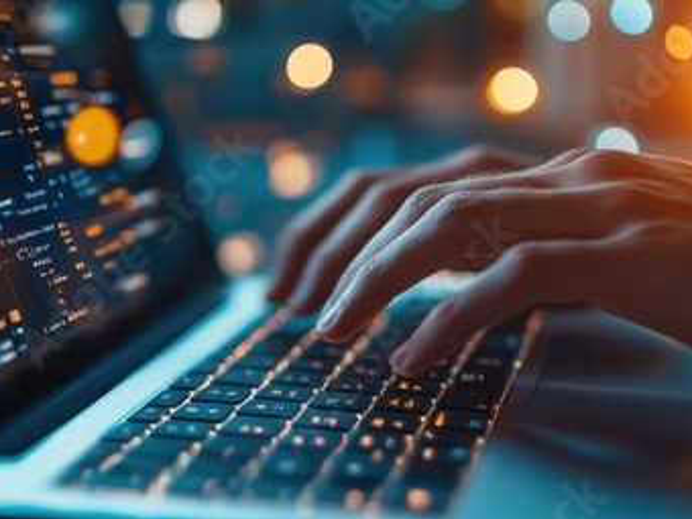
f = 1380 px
How far from the camera would you say the laptop keyboard at (314, 420) is, in mm? A rough figure will do. Leave out the unit. Answer: 431
